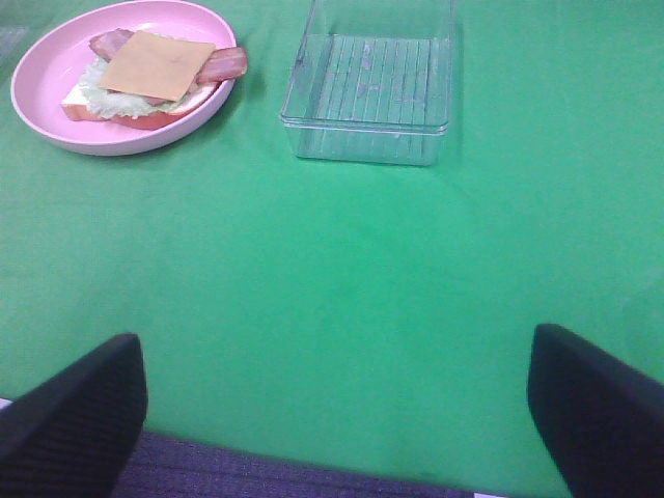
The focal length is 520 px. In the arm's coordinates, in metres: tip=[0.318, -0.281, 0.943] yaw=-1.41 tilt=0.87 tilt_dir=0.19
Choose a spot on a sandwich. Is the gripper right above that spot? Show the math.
Sandwich: pixel (146, 78)
Spot straight below the gripper: (334, 457)
Gap right in the image ≈ -0.154 m
Gap up in the image ≈ 0.293 m
Image right, in the arm's axes = (cos(yaw), sin(yaw)) = (cos(-1.41), sin(-1.41)) = (0.160, -0.987)
Image up, in the arm's axes = (-sin(yaw), cos(yaw)) = (0.987, 0.160)
Move = gap right × image right + gap up × image up = -0.154 × (0.160, -0.987) + 0.293 × (0.987, 0.160) = (0.265, 0.199) m
New position = tip + move = (0.318, -0.281) + (0.265, 0.199) = (0.583, -0.082) m
Length of the move = √(0.265² + 0.199²) = 0.331 m
Lined up (within 0.02 m)? 0.331 ≥ 0.02, so no
